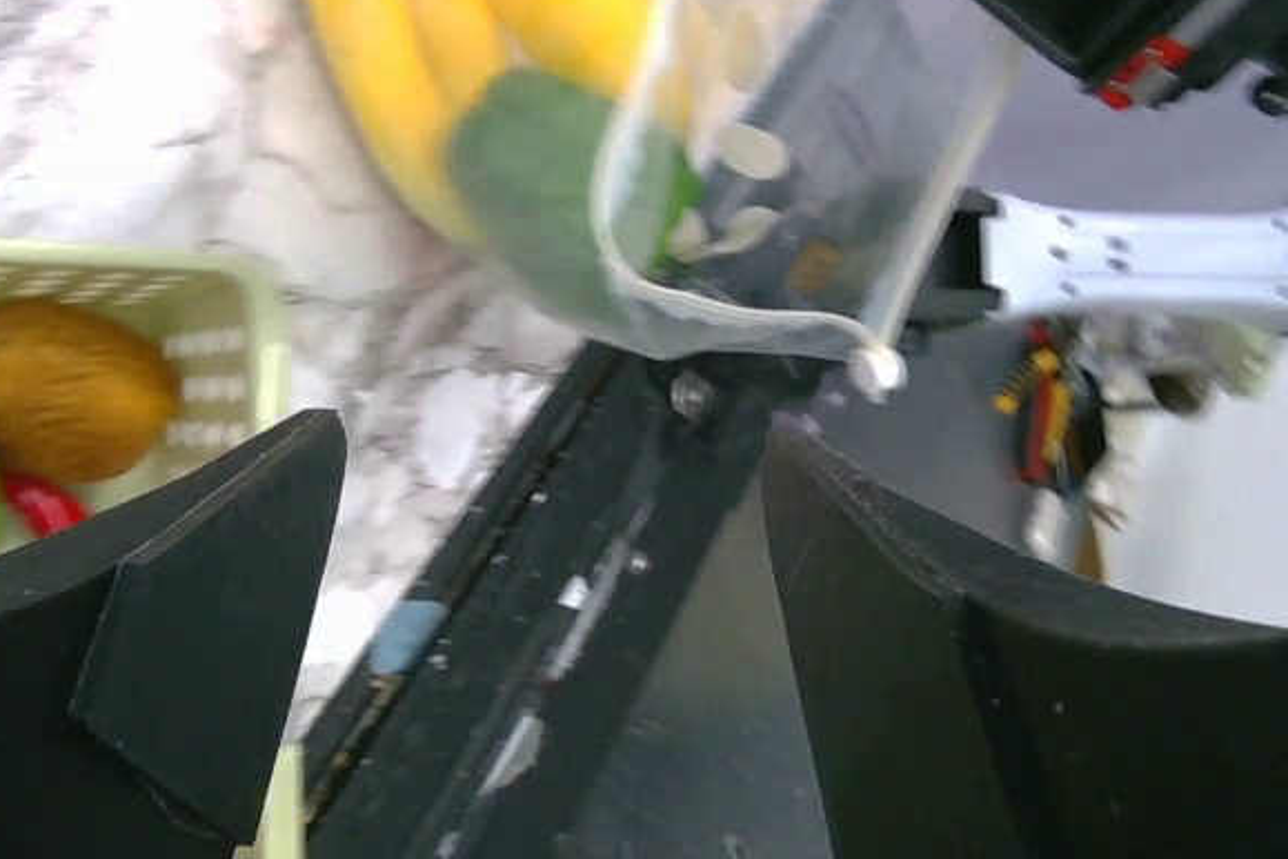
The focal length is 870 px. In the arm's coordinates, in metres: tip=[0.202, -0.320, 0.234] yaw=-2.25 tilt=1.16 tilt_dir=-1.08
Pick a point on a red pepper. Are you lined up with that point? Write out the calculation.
Red pepper: at (45, 508)
Going straight down, the gripper lands at: (187, 447)
Gap right in the picture ≈ -0.041 m
Gap up in the picture ≈ -0.019 m
Picture right, in the arm's axes = (cos(yaw), sin(yaw)) = (cos(-2.25), sin(-2.25)) = (-0.628, -0.778)
Picture up, in the arm's axes = (-sin(yaw), cos(yaw)) = (0.778, -0.628)
Move = gap right × picture right + gap up × picture up = -0.041 × (-0.628, -0.778) + (-0.019) × (0.778, -0.628) = (0.011, 0.044) m
Goal = tip + move = (0.202, -0.320) + (0.011, 0.044) = (0.213, -0.276) m
Length of the move = √(0.011² + 0.044²) = 0.045 m
Lined up (within 0.02 m)? 0.045 ≥ 0.02, so no
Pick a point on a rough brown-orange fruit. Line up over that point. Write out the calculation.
Rough brown-orange fruit: at (54, 386)
Going straight down, the gripper lands at: (187, 447)
Gap right in the picture ≈ -0.045 m
Gap up in the picture ≈ 0.018 m
Picture right, in the arm's axes = (cos(yaw), sin(yaw)) = (cos(-2.25), sin(-2.25)) = (-0.628, -0.778)
Picture up, in the arm's axes = (-sin(yaw), cos(yaw)) = (0.778, -0.628)
Move = gap right × picture right + gap up × picture up = -0.045 × (-0.628, -0.778) + 0.018 × (0.778, -0.628) = (0.042, 0.024) m
Goal = tip + move = (0.202, -0.320) + (0.042, 0.024) = (0.244, -0.296) m
Length of the move = √(0.042² + 0.024²) = 0.048 m
Lined up already (within 0.02 m)? 0.048 ≥ 0.02, so no
